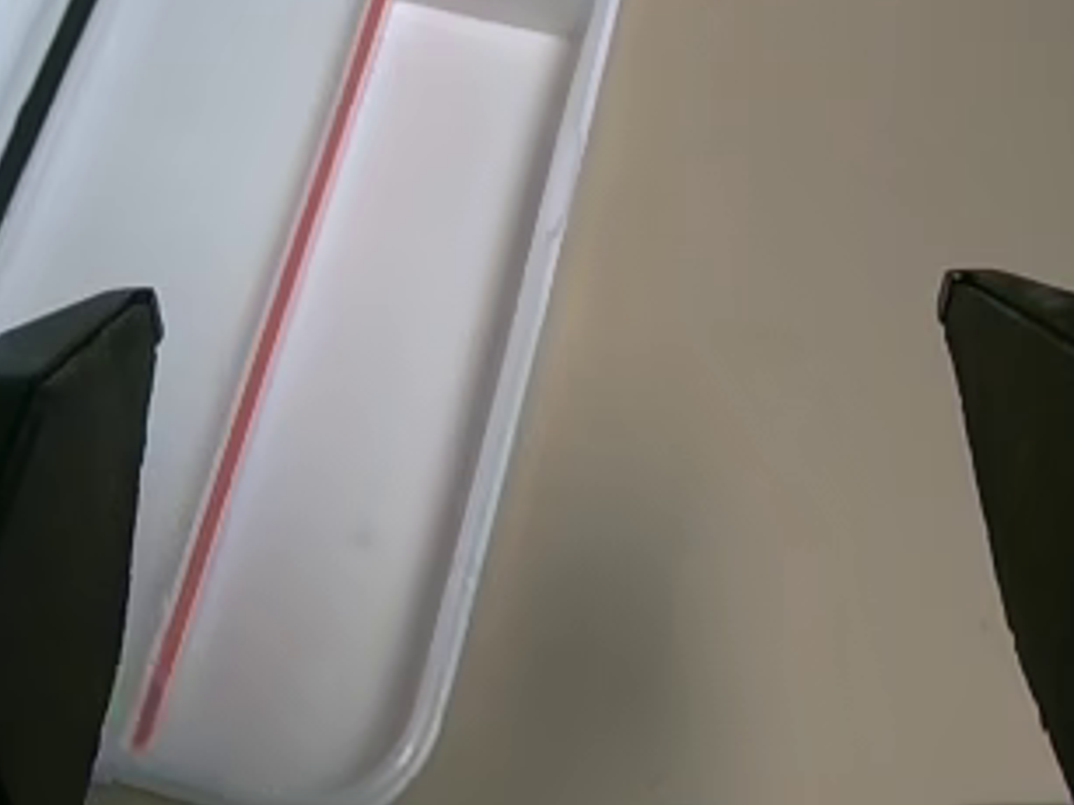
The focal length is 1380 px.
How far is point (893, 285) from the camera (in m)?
0.227
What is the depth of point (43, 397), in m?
0.096
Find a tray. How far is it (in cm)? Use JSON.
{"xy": [379, 344], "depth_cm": 21.2}
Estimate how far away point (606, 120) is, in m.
0.236
